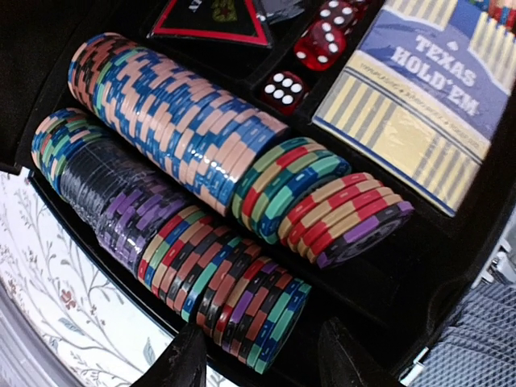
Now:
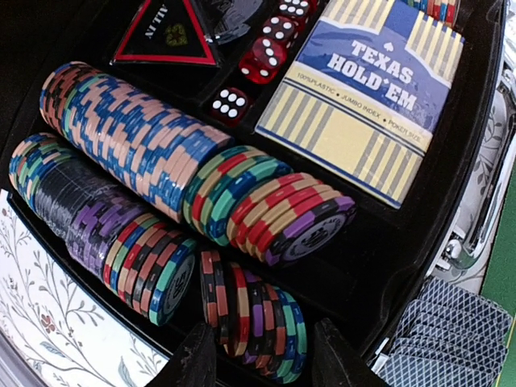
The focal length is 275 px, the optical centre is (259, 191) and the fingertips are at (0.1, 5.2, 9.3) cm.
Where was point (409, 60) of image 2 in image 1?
[472, 63]
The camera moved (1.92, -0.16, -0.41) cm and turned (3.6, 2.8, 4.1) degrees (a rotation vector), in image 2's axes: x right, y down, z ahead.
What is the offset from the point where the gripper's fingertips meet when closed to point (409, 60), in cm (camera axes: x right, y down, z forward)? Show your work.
Match in image 1: (472, 63)
Lens distortion: too large to triangulate
Depth by eye ≈ 9.6 cm
Right of the camera ≈ 6.4 cm
Down from the camera ≈ -5.6 cm
Offset = (right, down, depth) - fingertips = (6.4, -5.6, 9.6) - (0.1, 5.2, 9.3) = (6.3, -10.8, 0.3) cm
Is that point where the fingertips would close? no
